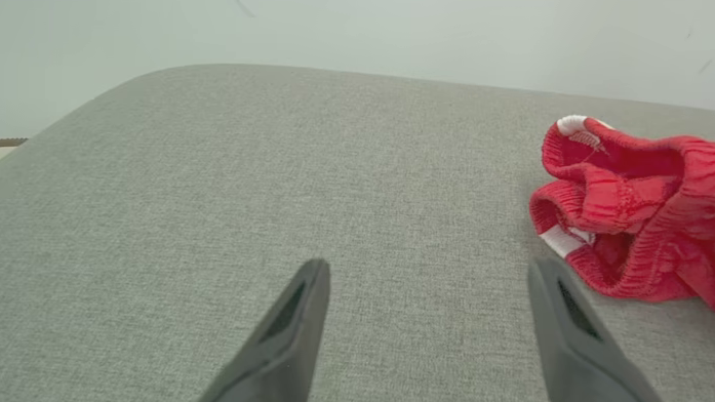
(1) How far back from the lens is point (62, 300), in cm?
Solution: around 23.2 cm
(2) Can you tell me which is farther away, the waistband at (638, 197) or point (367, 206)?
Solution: point (367, 206)
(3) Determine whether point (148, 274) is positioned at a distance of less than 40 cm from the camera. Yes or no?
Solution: yes
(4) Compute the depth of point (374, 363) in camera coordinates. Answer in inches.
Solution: around 7.6 in
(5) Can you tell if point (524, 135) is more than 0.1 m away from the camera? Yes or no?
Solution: yes
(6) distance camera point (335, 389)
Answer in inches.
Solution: around 7.4 in
